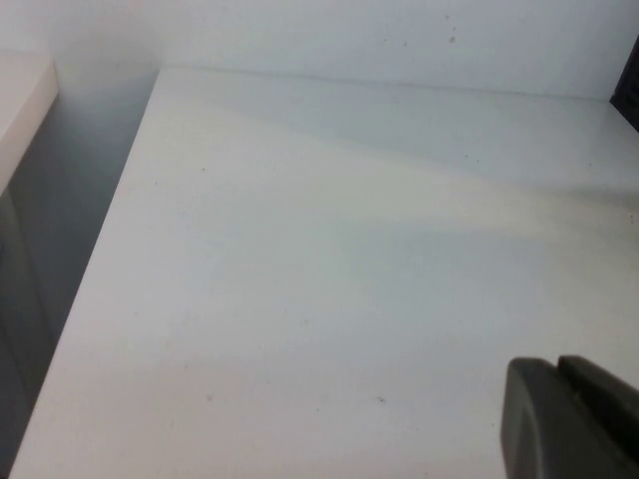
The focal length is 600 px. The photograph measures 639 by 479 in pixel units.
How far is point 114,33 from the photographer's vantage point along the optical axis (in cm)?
53.1

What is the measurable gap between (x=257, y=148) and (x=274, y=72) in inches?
5.18

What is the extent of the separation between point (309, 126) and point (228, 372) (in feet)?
0.86

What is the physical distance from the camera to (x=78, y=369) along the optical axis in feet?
0.97

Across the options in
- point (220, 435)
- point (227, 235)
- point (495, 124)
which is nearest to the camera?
point (220, 435)

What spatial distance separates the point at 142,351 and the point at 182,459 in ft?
0.21

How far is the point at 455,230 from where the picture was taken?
41.5cm

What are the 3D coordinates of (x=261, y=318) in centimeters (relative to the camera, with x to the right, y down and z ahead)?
(-3.0, 4.0, 33.4)

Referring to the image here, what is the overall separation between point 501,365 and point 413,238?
110 millimetres

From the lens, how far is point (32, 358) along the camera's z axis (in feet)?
2.24

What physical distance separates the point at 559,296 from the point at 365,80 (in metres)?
0.30

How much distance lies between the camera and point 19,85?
0.50 m

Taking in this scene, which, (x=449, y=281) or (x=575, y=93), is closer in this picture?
(x=449, y=281)

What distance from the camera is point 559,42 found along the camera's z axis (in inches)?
22.39

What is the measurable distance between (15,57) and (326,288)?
375 mm

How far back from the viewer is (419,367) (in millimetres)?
319

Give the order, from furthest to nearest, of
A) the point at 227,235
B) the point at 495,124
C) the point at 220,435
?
the point at 495,124
the point at 227,235
the point at 220,435

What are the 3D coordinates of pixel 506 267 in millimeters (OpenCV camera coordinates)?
(123, 13, 389)

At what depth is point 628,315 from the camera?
364 millimetres

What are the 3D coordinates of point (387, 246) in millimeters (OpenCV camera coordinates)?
(47, 0, 393)

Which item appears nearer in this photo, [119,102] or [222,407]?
[222,407]

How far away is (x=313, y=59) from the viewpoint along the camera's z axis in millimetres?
563

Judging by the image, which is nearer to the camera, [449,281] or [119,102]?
[449,281]
